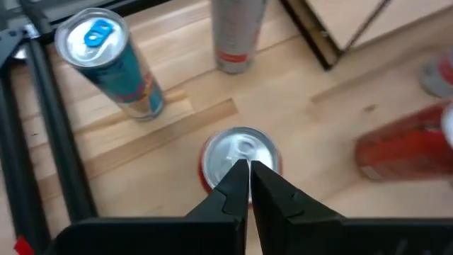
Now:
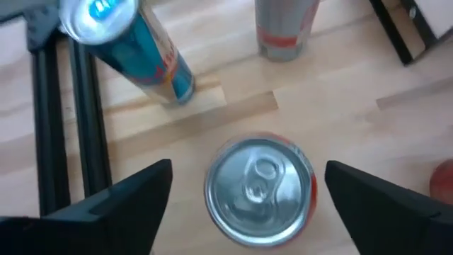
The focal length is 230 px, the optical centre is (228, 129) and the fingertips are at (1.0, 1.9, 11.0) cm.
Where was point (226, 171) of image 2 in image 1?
[217, 154]
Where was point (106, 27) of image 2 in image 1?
[100, 54]
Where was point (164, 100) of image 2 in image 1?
[138, 115]
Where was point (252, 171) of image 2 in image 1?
[235, 151]
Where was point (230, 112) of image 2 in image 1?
[199, 119]
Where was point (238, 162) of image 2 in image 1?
[224, 147]
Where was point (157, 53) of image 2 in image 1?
[138, 73]
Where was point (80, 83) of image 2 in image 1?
[48, 106]
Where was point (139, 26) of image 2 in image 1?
[128, 52]
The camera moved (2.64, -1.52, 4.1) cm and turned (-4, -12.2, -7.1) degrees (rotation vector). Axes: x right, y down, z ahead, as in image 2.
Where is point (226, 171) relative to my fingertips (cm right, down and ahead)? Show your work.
Same point in image 1: (217, 154)
Lens distortion: small
Without the rotation = (217, 154) rotated by (4, 12.2, 7.1) degrees = (264, 140)
Shift in x = 264 − 226 = 38 px
Pixels from centre = 264 − 228 = 36 px
Depth = (focal length × move right − pixels from centre × move ahead) / shift = (230 × 2.64 − 36 × 4.1) / 38 = (607.2 − 147.6) / 38 = 459.6 / 38 = 12.1 cm
Right of the camera = (x − centre x) × depth / focal length = (226 − 228) × 12.1 / 230 = -0.1 cm
Down from the camera = (y − centre y) × depth / focal length = (171 − 129) × 12.1 / 230 = 2.2 cm
Offset = (right, down, depth) − fingertips = (-0.1, 2.2, 12.1) − (1.0, 1.9, 11.0) = (-1.1, 0.3, 1.1) cm
Would the fingertips close on that exact spot? maybe
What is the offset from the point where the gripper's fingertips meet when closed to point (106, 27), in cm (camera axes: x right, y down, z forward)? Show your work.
Same point in image 1: (100, 54)
Lens distortion: small
Without the rotation = (100, 54) rotated by (4, 12.2, 7.1) degrees = (166, 31)
Shift in x = 166 − 106 = 60 px
Pixels from centre = 166 − 228 = -62 px
Depth = (focal length × move right − pixels from centre × move ahead) / shift = (230 × 2.64 − (-62) × 4.1) / 60 = (607.2 − (-254.2)) / 60 = 861.4 / 60 = 14.4 cm
Right of the camera = (x − centre x) × depth / focal length = (106 − 228) × 14.4 / 230 = -7.6 cm
Down from the camera = (y − centre y) × depth / focal length = (27 − 129) × 14.4 / 230 = -6.4 cm
Offset = (right, down, depth) − fingertips = (-7.6, -6.4, 14.4) − (1.0, 1.9, 11.0) = (-8.6, -8.3, 3.4) cm
Would the fingertips close on that exact spot? no
